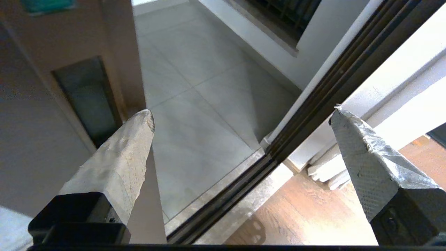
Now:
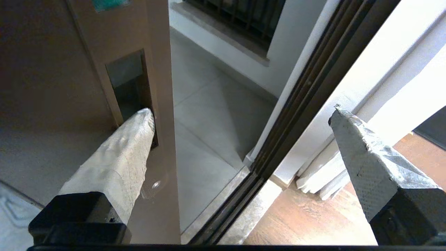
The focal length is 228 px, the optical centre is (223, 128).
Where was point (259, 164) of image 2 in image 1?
[275, 147]
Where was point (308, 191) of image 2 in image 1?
[318, 180]
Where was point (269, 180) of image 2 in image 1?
[282, 164]
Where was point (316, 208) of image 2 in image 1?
[323, 196]
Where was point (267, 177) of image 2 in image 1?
[281, 161]
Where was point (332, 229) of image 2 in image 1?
[335, 217]
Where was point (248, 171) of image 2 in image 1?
[263, 153]
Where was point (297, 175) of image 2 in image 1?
[309, 163]
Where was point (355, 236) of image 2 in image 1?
[356, 226]
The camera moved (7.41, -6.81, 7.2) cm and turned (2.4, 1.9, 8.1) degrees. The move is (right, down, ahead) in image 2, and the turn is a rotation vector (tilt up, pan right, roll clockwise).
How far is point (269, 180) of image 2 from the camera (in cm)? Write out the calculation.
Match in image 1: (282, 164)
Lens distortion: small
With the camera's turn undone = (282, 164) rotated by (-2.4, -1.9, -8.1) degrees = (280, 165)
Parallax in y = 165 - 180 = -15 px
Pixels from centre = 165 - 128 = 37 px
Depth = (focal length * move down - pixels from centre * move ahead) / parallax = (228 * (-6.81) - 37 * 7.2) / (-15) = (-1552.68 - 266.4) / (-15) = -1819.08 / (-15) = 121.3 cm
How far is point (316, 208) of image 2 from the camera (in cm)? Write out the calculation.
Match in image 1: (323, 196)
Lens distortion: small
With the camera's turn undone = (323, 196) rotated by (-2.4, -1.9, -8.1) degrees = (324, 191)
Parallax in y = 191 - 208 = -17 px
Pixels from centre = 191 - 128 = 63 px
Depth = (focal length * move down - pixels from centre * move ahead) / parallax = (228 * (-6.81) - 63 * 7.2) / (-17) = (-1552.68 - 453.6) / (-17) = -2006.28 / (-17) = 118.0 cm
